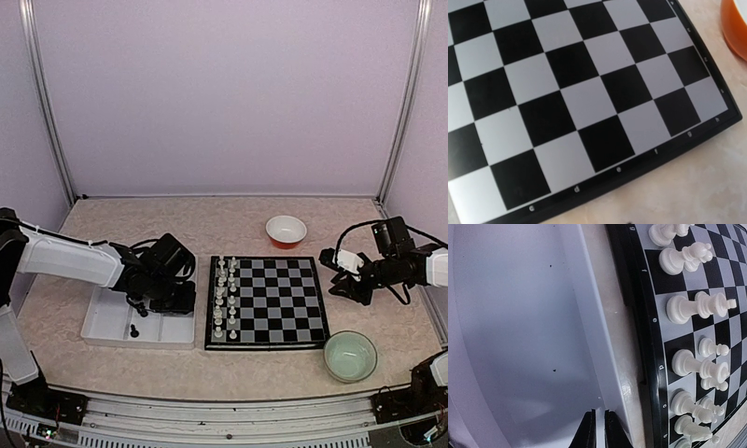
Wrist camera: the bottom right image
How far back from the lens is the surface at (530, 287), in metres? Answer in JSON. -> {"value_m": 0.091}
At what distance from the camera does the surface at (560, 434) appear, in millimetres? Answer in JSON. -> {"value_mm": 100}
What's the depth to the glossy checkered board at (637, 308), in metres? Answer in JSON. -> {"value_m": 0.099}
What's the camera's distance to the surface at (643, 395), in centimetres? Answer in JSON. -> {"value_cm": 11.3}
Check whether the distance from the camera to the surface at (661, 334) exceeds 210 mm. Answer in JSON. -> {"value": false}
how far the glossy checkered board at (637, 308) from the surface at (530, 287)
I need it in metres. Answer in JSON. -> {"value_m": 0.066}
